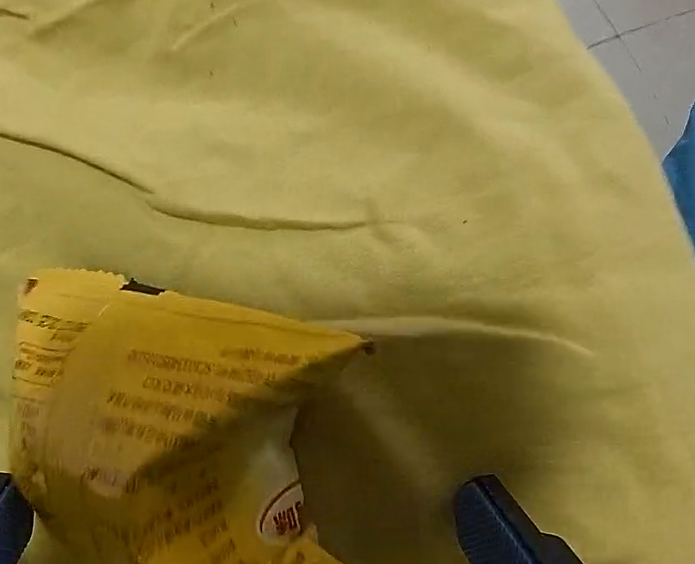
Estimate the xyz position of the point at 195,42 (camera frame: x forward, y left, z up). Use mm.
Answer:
(109, 33, 57)

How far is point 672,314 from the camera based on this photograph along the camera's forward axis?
112 mm

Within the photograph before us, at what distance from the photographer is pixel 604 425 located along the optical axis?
108 millimetres

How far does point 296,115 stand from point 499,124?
0.148 feet

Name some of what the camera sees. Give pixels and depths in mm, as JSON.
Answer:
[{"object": "yellow snack packet", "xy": [180, 433], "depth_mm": 71}]

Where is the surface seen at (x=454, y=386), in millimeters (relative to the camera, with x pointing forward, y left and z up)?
(103, -22, -21)

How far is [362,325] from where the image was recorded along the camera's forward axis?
0.334 feet

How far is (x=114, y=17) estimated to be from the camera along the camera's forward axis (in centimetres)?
10.9

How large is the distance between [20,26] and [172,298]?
0.10 m

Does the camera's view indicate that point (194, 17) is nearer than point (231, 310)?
No

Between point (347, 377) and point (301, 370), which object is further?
point (347, 377)

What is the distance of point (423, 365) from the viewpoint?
102 millimetres

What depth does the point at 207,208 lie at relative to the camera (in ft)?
0.34

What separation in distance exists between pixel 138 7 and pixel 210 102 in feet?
0.12

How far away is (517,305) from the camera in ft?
0.35

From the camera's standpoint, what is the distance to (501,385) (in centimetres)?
10.3

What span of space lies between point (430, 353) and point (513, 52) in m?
0.07
